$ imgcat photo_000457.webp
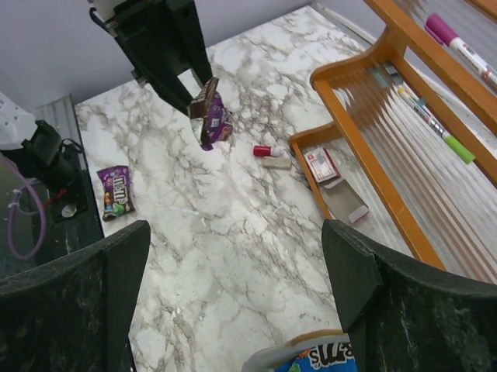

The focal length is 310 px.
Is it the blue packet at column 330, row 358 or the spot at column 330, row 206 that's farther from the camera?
It's the spot at column 330, row 206.
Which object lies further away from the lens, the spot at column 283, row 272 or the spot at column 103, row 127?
It's the spot at column 103, row 127.
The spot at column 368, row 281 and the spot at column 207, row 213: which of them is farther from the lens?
The spot at column 207, row 213 is further away.
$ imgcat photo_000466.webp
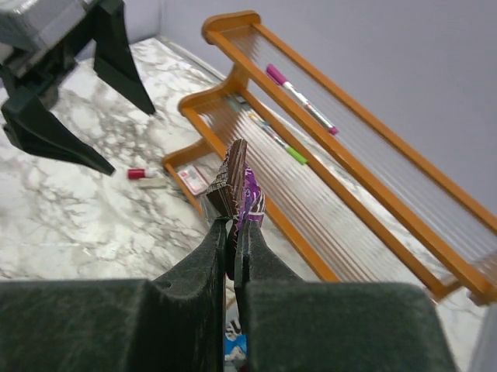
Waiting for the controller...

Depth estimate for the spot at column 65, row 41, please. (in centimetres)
The spot at column 65, row 41 sits about 23.2 centimeters away.
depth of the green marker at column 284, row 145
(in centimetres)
Close to 52.6 centimeters.
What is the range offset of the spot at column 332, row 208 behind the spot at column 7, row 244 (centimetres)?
About 17.0 centimeters further away.
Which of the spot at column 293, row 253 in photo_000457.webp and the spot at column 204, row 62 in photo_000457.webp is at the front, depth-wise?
The spot at column 204, row 62 in photo_000457.webp sits closer.
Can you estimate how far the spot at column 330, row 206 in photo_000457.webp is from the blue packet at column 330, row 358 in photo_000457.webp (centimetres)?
Roughly 26.9 centimeters.
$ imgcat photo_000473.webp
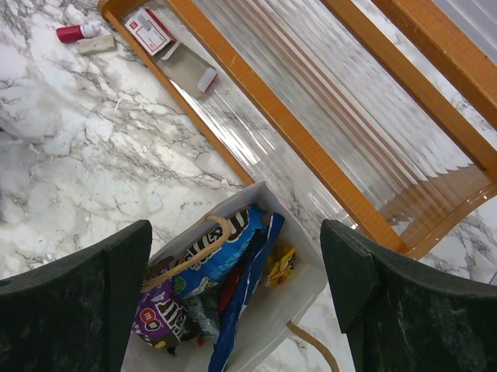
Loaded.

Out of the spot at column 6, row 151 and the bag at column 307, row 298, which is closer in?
The bag at column 307, row 298 is the nearer one.
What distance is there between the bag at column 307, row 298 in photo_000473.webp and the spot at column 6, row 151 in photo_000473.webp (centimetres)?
~45.2 centimeters
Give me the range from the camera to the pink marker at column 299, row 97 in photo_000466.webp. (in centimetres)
39.2 centimeters, roughly.
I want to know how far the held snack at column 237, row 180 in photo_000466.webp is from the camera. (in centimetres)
12.8 centimeters.
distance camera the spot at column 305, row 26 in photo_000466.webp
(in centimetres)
65.4 centimeters.
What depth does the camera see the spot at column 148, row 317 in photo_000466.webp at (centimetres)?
Close to 3.2 centimeters.
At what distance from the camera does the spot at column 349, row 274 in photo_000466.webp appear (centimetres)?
Depth: 58.5 centimeters.
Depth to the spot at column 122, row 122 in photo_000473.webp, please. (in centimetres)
Depth: 43.6 centimeters.
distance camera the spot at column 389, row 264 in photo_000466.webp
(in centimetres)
About 61.8 centimeters.
